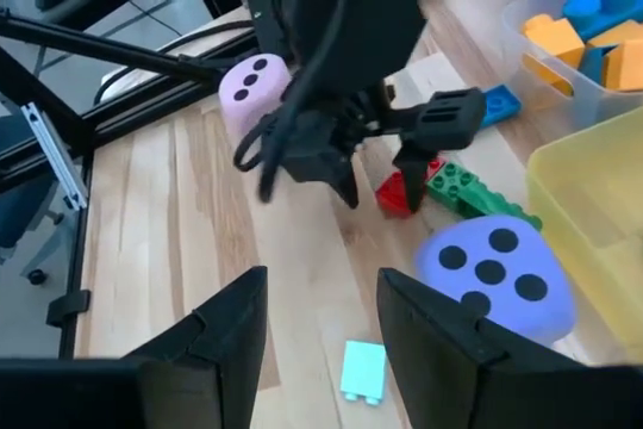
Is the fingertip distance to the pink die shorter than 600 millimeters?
Yes.
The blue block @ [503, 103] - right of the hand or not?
Yes.
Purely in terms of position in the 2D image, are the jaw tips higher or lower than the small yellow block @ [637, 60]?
In the 2D image, the jaw tips appear lower than the small yellow block @ [637, 60].
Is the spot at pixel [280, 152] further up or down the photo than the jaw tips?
The spot at pixel [280, 152] is further up in the photo.
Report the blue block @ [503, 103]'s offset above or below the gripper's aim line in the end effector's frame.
The blue block @ [503, 103] is 28 millimeters up.
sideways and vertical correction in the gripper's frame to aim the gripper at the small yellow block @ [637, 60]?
The gripper should go 217 millimeters to the right and 63 millimeters up.
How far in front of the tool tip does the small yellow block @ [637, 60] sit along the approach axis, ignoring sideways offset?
The small yellow block @ [637, 60]: 176 millimeters.
